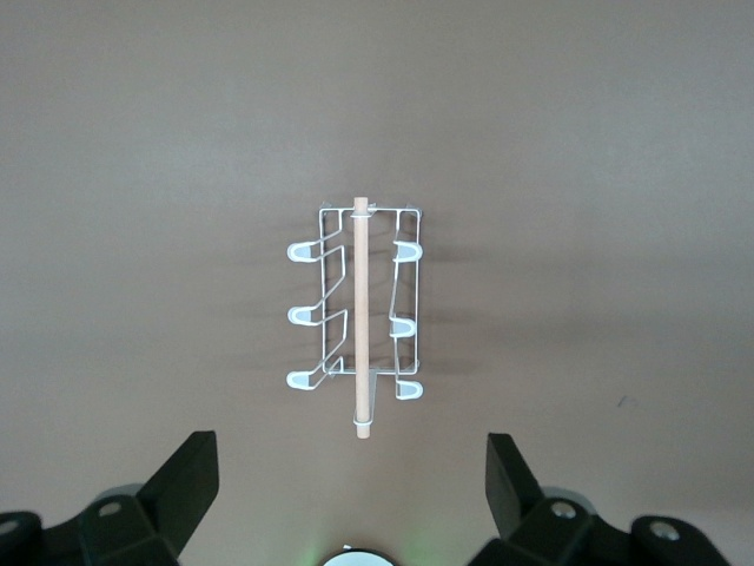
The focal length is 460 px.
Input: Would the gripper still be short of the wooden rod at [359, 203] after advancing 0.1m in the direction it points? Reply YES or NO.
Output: YES
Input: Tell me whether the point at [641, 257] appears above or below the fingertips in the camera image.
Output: above
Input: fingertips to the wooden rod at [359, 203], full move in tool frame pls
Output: left by 0.010m; up by 0.118m; forward by 0.282m
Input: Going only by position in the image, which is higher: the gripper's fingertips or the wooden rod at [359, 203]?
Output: the wooden rod at [359, 203]
